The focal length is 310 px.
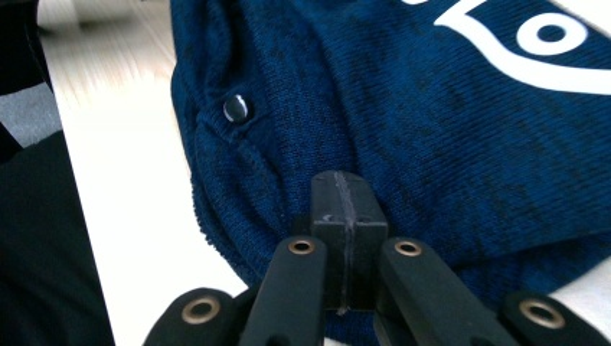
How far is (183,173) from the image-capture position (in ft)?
0.57

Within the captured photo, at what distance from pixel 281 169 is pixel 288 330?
100 millimetres

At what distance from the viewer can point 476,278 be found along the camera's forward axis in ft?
0.34

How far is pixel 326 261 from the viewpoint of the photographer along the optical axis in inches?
2.68

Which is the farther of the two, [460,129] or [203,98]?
[203,98]

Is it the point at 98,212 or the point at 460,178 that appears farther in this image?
the point at 98,212

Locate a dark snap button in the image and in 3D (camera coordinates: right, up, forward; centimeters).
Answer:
[235, 108], at (-3.8, 3.5, 17.0)

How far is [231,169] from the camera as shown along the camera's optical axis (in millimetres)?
157

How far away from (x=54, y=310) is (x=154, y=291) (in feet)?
0.53

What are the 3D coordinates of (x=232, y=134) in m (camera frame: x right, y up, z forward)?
(-0.038, 0.020, 0.165)

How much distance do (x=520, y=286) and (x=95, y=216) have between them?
7.64 inches

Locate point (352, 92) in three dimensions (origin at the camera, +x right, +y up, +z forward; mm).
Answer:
(24, 40, 157)

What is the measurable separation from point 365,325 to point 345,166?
6.7cm

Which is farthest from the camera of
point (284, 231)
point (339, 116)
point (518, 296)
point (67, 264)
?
point (67, 264)

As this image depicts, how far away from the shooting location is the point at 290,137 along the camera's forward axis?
0.477 feet

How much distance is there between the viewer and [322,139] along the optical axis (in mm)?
144

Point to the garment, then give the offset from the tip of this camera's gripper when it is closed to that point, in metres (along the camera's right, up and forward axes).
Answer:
(446, 108), offset (0.056, 0.036, 0.031)

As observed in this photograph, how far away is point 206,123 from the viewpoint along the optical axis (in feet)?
0.56

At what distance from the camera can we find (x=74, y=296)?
238 mm
